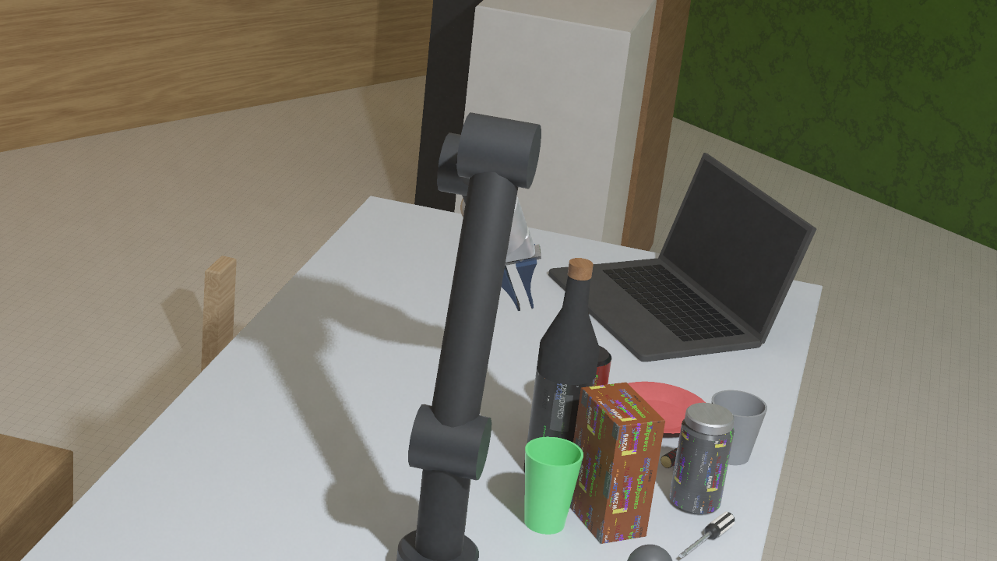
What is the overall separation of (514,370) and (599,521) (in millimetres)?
443

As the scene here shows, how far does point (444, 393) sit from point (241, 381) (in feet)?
1.835

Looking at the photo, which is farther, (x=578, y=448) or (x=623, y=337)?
(x=623, y=337)

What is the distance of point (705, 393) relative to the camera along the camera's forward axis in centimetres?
251.1

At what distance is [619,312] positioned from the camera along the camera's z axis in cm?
270.2

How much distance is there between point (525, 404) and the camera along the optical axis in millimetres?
2421

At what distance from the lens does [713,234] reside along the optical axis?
2.804 m

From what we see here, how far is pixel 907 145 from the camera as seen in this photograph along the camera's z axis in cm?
569.0

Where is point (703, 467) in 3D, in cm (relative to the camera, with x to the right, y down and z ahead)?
(25.7, 23.5, 216.7)

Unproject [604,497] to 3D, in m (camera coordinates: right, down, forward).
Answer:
(0.129, 0.263, 2.094)

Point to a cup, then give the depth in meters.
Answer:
(550,482), 2.083 meters

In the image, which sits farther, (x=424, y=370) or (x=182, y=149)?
(x=182, y=149)

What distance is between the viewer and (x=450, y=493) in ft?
6.386

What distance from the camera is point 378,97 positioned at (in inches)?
246.53

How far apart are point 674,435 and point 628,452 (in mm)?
326

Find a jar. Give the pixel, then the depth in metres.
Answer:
(702, 458), 2.162 metres

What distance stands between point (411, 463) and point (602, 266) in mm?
987

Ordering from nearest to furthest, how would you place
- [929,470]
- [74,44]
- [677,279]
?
1. [677,279]
2. [929,470]
3. [74,44]

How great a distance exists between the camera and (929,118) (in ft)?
18.389
